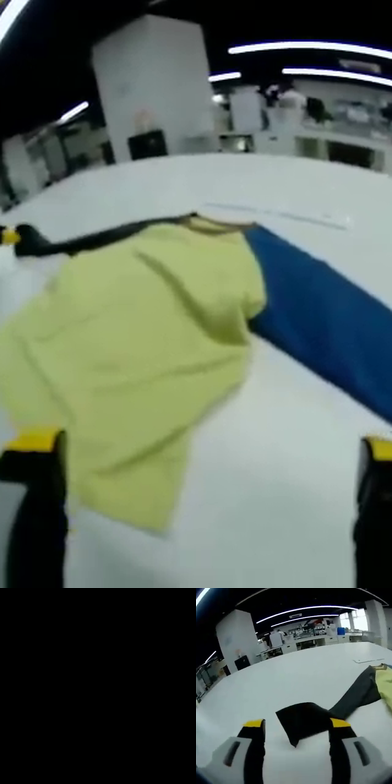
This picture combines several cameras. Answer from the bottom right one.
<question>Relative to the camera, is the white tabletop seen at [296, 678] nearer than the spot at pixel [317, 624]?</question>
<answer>Yes</answer>
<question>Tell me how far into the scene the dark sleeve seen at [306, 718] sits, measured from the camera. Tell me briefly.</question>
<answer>Measured from the camera, the dark sleeve seen at [306, 718] is 15.0 cm away.</answer>
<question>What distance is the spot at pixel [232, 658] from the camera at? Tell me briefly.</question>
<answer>The spot at pixel [232, 658] has a depth from the camera of 196.7 cm.</answer>
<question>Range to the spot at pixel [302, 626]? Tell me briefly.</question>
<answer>In this image, the depth of the spot at pixel [302, 626] is roughly 525.2 cm.</answer>
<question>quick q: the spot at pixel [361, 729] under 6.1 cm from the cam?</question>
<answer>No</answer>
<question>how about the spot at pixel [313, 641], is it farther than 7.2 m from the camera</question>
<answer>No</answer>
